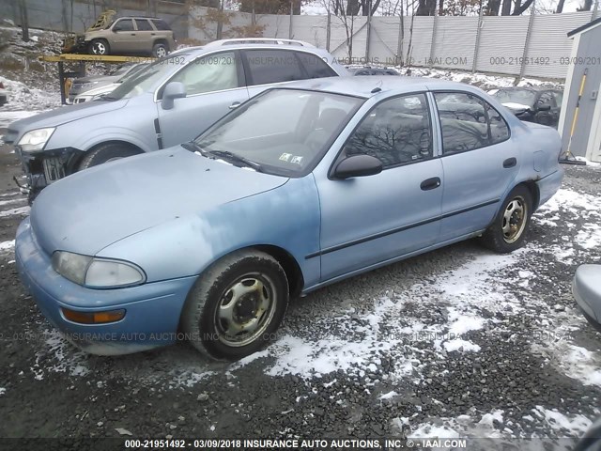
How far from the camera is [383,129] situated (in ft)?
11.4

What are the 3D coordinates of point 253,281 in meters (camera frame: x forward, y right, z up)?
(2.84, -0.28, -0.33)

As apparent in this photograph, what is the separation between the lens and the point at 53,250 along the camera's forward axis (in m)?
2.59

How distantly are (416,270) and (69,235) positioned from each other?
277 centimetres

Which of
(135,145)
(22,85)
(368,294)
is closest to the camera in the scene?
(368,294)

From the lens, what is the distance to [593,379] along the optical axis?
2824mm

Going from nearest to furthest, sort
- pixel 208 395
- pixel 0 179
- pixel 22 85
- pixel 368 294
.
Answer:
pixel 208 395
pixel 368 294
pixel 0 179
pixel 22 85

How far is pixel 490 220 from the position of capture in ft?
14.0

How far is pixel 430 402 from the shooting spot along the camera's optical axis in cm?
259

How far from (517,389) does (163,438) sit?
6.33ft

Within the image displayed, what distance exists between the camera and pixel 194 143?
3789 mm

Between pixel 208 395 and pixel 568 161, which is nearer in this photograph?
pixel 208 395

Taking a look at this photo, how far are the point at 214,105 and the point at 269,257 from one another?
3240 mm

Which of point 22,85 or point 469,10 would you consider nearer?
point 22,85

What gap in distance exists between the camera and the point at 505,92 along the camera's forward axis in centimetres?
1105

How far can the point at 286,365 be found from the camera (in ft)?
9.36

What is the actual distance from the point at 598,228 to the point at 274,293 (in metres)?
4.14

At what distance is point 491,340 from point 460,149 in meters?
1.54

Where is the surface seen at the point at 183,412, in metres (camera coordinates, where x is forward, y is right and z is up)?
(2.47, -0.60, -0.96)

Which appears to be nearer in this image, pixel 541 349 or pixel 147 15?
pixel 541 349

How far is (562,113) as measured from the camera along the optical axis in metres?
8.83

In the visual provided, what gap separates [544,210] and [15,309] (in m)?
5.61

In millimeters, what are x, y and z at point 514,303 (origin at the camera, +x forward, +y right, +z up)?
(3648, 1625, -589)
